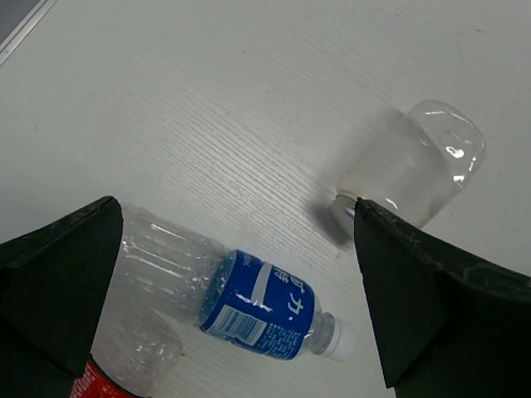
How deep is the blue-labelled bottle at pixel (x=245, y=301) relative to the fingertips, in the gripper's pointing direction? I need it in millimeters. 24
